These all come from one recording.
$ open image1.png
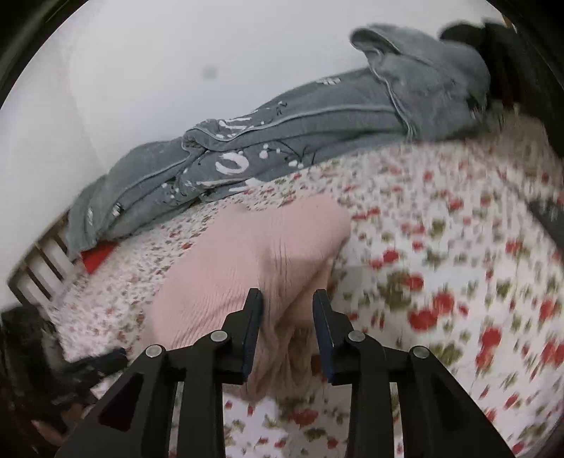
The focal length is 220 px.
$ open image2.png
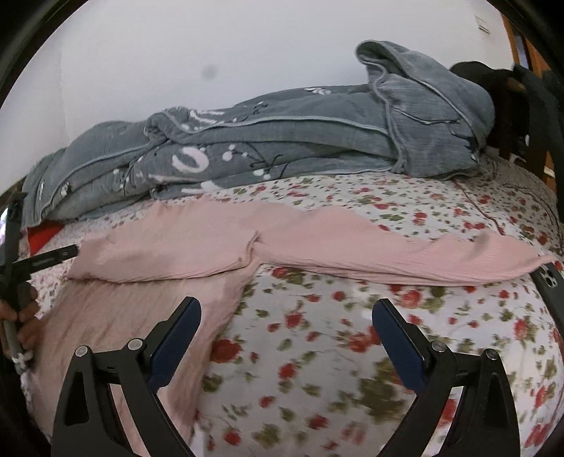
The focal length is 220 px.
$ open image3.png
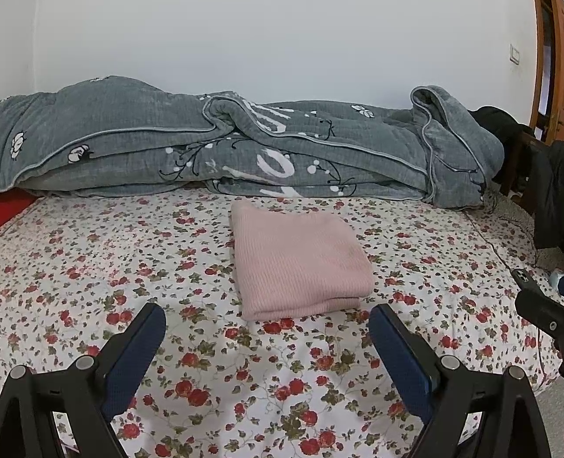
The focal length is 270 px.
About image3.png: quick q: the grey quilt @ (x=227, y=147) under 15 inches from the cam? No.
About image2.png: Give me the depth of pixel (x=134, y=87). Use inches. 22.4 inches from the camera.
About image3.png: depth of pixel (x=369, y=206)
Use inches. It's roughly 26.0 inches from the lens.
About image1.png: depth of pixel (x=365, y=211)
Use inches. Approximately 10.8 inches.
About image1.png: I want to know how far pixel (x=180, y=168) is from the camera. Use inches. The camera is 23.9 inches from pixel (x=180, y=168).
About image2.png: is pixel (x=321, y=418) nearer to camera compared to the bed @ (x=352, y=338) Yes.
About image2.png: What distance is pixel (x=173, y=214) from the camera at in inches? Roughly 14.8 inches.
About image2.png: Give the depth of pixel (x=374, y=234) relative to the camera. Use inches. Maybe 8.7 inches.
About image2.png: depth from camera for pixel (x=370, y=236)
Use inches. 8.7 inches or so.
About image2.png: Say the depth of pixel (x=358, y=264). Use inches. 7.4 inches.
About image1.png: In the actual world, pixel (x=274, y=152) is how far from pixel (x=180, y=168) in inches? approx 12.6 inches
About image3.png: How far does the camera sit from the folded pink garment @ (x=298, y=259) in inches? Around 14.8 inches.
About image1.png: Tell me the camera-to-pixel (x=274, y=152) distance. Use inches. 20.2 inches from the camera.
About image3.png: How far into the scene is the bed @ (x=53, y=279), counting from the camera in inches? Maybe 13.7 inches.
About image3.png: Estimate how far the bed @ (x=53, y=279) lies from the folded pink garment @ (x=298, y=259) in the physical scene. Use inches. Somewhere around 17.1 inches.
